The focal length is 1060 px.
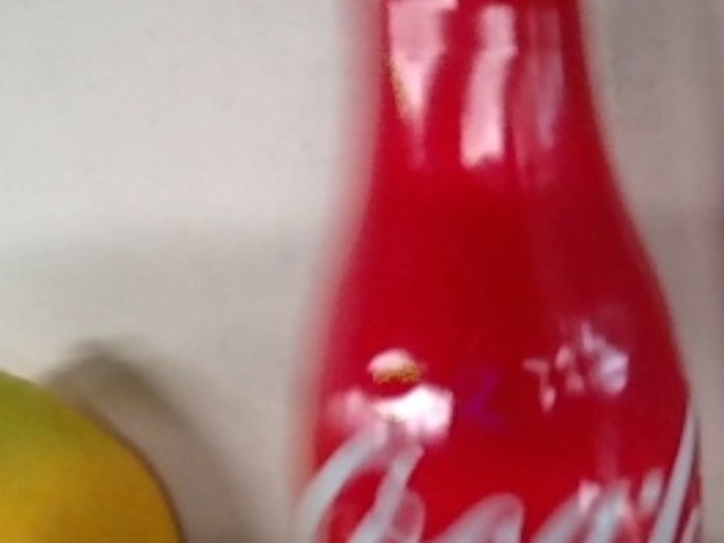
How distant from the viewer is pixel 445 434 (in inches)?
4.84

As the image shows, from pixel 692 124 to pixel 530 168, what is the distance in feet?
0.15

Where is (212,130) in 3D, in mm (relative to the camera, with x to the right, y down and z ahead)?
(-24, -24, 188)

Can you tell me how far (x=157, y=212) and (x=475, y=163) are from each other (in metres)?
0.08

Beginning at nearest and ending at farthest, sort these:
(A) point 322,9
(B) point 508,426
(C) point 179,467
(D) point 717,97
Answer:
(B) point 508,426 → (D) point 717,97 → (A) point 322,9 → (C) point 179,467

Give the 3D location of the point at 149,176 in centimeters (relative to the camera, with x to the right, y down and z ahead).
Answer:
(-3.6, -1.6, 19.4)

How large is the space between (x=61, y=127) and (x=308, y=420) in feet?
0.29

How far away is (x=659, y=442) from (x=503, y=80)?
0.05m

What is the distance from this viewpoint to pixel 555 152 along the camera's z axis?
127 mm

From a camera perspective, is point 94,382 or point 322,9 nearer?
point 322,9

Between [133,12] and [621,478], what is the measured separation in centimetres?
11.9

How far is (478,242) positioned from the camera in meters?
0.12

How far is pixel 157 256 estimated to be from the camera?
0.640ft

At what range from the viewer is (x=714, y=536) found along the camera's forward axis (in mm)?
166

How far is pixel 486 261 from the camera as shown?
125 millimetres

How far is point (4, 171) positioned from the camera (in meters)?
0.20

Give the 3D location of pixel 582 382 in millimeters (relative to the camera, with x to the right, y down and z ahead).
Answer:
(26, 13, 122)

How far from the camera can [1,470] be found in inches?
6.62

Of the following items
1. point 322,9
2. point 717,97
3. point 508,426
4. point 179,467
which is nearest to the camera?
point 508,426

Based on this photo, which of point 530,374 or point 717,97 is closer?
point 530,374

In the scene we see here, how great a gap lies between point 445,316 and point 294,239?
6.5 cm

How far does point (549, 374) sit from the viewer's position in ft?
0.40

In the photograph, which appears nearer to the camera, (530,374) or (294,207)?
(530,374)
